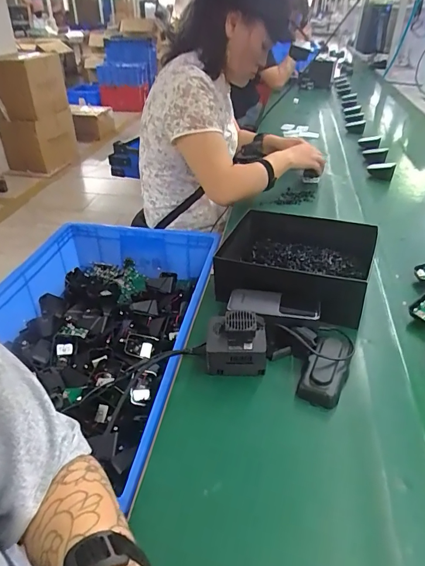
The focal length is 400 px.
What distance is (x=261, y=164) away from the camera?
0.942 metres

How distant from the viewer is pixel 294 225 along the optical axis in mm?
739

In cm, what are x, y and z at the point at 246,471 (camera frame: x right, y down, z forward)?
(3.7, 20.8, 44.2)

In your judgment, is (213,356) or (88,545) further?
(213,356)

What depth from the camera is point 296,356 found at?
556mm

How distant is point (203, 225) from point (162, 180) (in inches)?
6.31

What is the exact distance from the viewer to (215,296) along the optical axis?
65.9 centimetres

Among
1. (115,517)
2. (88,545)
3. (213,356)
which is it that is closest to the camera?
(88,545)

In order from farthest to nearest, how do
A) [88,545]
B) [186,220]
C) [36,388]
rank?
1. [186,220]
2. [36,388]
3. [88,545]

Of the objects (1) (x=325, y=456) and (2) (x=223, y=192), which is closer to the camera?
(1) (x=325, y=456)

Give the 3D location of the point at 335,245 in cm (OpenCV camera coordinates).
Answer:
(21.9, -6.7, 71.1)

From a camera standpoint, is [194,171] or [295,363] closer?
[295,363]

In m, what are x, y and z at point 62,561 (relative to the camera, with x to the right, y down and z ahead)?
(-0.097, 0.180, 0.258)

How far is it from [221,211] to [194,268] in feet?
0.586

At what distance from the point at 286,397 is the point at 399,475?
147 mm

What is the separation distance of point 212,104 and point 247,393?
0.671m

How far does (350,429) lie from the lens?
0.465m

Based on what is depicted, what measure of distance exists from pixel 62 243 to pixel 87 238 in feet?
0.221

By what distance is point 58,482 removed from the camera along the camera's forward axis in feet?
1.002

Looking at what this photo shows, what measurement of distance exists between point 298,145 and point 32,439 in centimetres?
92.7

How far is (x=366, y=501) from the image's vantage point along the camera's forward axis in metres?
0.396

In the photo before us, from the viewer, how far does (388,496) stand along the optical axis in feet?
1.301

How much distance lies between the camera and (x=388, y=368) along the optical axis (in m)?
0.546
